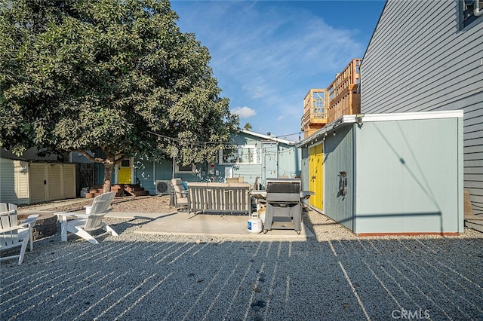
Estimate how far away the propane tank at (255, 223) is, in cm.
512.9
